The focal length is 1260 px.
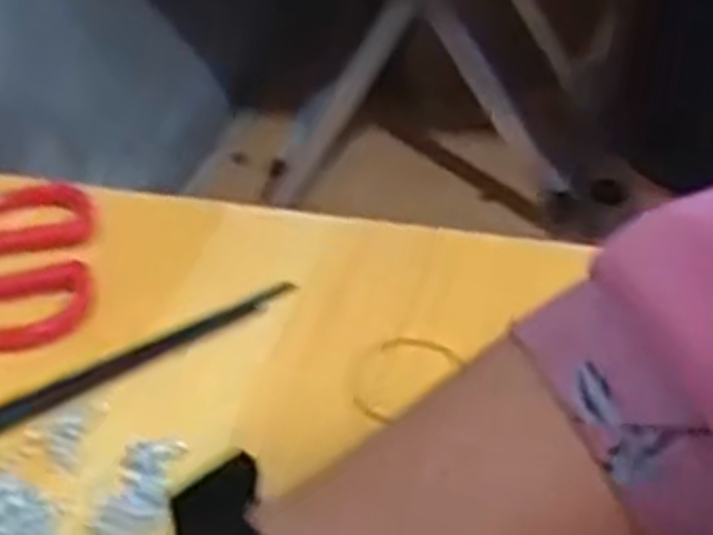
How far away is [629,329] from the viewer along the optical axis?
10.76 inches

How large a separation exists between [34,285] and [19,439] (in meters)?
0.088

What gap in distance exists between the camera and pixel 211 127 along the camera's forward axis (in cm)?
142.0

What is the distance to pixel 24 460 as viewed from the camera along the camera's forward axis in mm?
443

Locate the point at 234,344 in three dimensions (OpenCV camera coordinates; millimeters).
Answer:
(-47, 29, 491)

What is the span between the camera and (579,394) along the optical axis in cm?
26.7

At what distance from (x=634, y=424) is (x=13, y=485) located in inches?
9.55

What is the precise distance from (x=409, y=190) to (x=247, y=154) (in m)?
0.216

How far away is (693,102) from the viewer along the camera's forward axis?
163.0 centimetres

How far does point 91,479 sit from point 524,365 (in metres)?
0.211

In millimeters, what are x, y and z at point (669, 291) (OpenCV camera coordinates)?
(69, 5, 276)

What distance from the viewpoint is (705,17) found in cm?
144.8

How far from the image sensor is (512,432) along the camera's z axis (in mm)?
264

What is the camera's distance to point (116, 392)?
0.468 m

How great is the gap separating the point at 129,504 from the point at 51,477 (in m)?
0.032

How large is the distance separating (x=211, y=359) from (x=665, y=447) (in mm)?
248

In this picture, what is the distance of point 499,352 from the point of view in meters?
0.281

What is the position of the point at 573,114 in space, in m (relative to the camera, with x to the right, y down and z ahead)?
(0.290, -0.205, 1.674)
